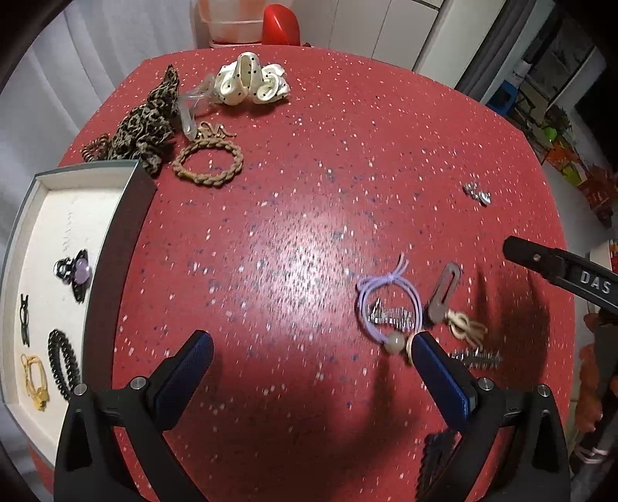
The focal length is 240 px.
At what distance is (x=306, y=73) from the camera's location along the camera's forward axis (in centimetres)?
22.8

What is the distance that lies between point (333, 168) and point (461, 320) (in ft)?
0.51

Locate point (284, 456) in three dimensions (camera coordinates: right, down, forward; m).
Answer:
(-0.017, 0.125, 0.117)

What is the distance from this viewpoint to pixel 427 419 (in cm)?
13.2

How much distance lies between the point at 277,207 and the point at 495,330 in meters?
0.21

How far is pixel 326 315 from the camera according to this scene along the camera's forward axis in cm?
14.7

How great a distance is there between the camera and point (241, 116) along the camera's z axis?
0.19 meters

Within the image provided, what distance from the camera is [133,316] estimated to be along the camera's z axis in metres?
0.13

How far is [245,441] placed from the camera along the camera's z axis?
0.385ft

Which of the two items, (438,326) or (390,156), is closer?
(438,326)

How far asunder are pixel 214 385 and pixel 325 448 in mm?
83

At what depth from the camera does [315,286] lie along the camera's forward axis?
15.2 centimetres

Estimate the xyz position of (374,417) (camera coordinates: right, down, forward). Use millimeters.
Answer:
(42, 101, 130)

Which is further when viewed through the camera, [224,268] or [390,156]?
[390,156]

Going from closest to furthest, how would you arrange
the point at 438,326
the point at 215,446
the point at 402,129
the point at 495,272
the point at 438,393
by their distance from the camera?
the point at 438,393 → the point at 215,446 → the point at 438,326 → the point at 495,272 → the point at 402,129

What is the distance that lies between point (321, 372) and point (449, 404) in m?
0.09

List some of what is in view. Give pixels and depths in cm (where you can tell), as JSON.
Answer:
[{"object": "braided brown band", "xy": [209, 164]}, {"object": "white-lined tray", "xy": [120, 247], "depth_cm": 12.6}, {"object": "silver comb clip", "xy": [477, 355], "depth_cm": 14.3}, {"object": "black coil tie", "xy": [62, 361]}, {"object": "beige bow", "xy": [466, 326], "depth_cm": 15.2}, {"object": "leopard scrunchie", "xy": [149, 120], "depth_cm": 13.5}]

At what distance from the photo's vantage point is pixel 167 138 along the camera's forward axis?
0.15 meters
